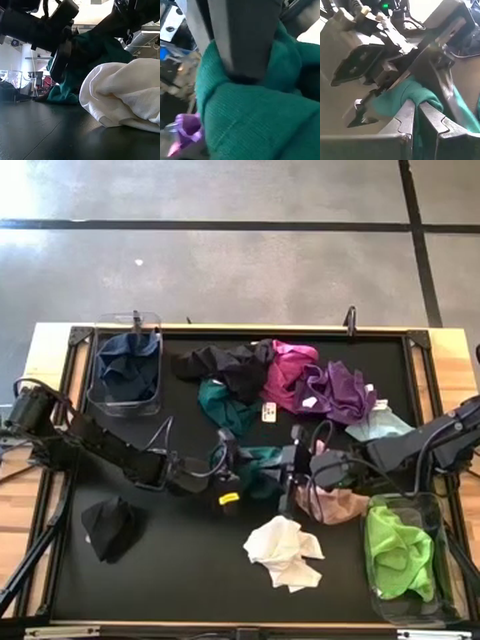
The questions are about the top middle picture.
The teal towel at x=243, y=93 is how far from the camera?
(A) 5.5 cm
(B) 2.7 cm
(A)

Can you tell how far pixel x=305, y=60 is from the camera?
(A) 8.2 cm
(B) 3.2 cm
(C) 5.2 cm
(A)

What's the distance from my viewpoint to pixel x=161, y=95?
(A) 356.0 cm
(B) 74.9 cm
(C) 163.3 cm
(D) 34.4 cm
(A)

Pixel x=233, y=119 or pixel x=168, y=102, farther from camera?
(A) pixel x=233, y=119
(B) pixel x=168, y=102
(B)

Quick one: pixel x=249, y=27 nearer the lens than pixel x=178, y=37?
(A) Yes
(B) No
(A)

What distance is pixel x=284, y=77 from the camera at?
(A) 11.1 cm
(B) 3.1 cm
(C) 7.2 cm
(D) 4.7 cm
(C)

